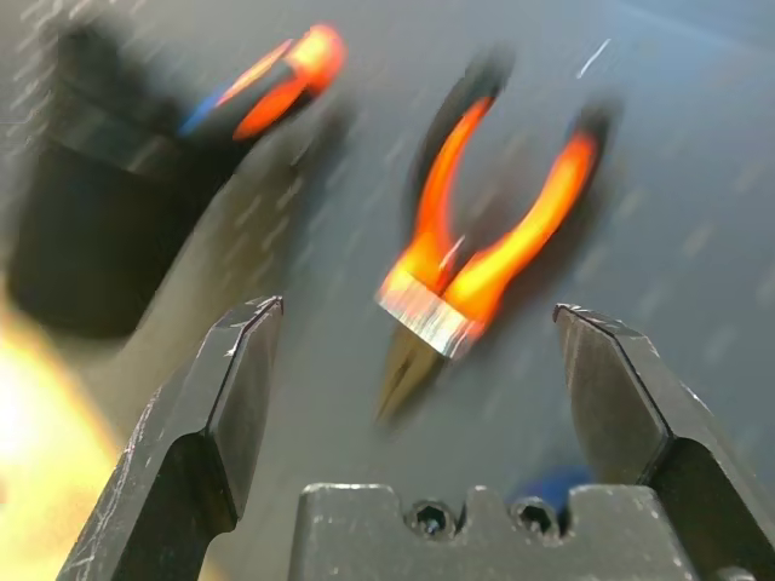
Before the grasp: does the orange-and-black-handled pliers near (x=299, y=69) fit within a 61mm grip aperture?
Yes
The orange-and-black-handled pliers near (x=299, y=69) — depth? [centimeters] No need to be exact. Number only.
20
